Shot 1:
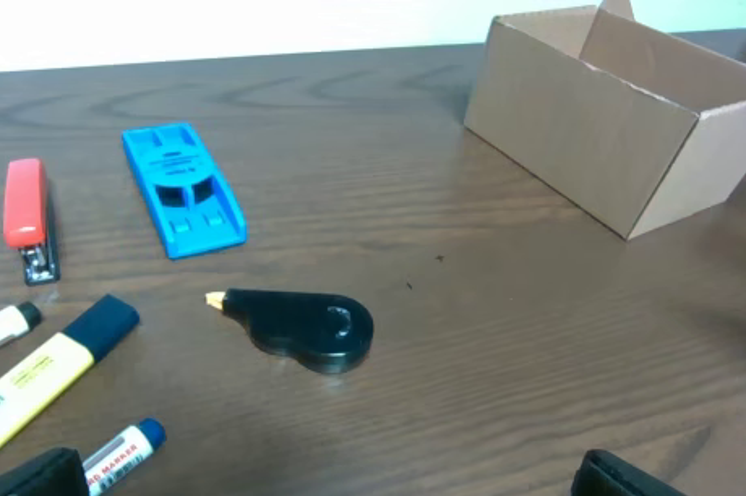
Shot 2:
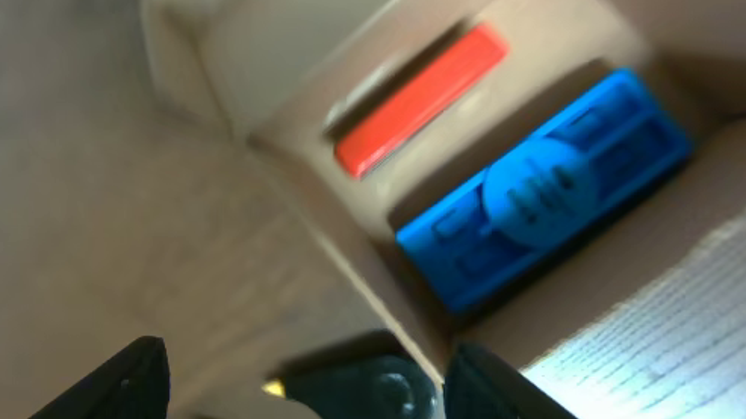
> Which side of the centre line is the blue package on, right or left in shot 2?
right
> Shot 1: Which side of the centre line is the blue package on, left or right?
left
